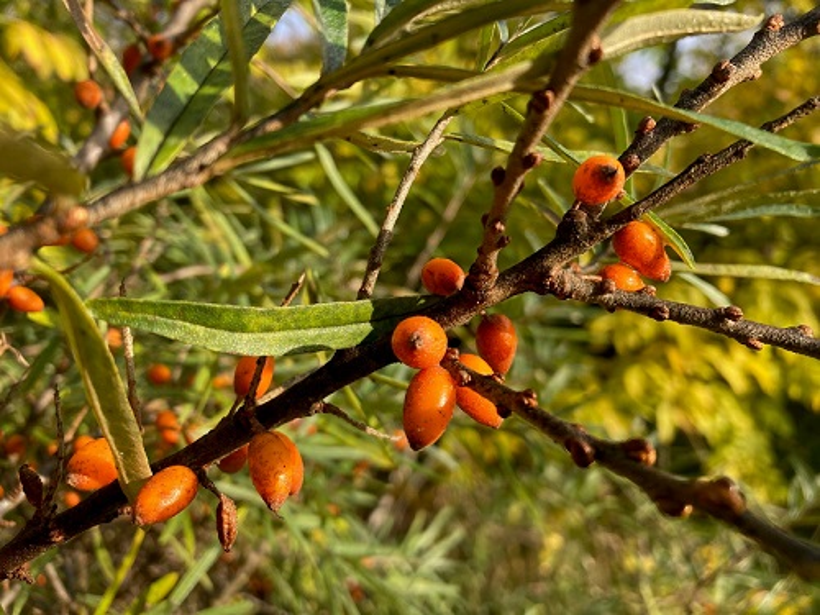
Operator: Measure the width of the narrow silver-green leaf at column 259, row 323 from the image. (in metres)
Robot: Probably around 0.004 m.
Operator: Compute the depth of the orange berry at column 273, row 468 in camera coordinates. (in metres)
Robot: That's 0.119 m.
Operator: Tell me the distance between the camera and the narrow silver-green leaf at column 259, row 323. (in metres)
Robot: Somewhere near 0.118 m.
